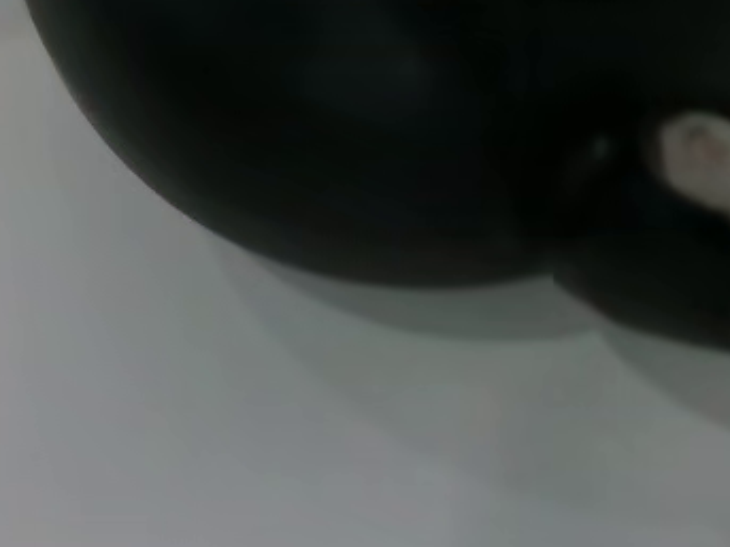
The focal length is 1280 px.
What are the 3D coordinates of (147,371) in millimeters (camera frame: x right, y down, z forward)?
(-36, 16, 217)

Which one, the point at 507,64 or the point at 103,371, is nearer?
the point at 507,64

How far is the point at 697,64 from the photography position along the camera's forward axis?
16.6 centimetres

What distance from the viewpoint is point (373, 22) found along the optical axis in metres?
0.156

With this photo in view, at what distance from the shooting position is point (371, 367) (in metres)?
0.216

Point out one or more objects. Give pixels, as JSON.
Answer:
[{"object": "spout", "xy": [716, 162]}]

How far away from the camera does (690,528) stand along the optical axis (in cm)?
20.3

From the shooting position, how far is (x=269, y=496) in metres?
0.208

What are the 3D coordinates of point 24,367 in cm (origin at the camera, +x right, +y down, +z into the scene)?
(-5.7, 1.6, 21.8)

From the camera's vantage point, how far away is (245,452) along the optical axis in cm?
21.1

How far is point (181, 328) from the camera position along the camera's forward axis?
0.720 feet

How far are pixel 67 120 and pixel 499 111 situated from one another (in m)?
0.103

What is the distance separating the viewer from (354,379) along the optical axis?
0.215m

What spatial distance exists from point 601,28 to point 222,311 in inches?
3.52

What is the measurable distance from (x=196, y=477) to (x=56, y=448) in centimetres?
2.4

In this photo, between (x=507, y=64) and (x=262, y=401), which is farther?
(x=262, y=401)
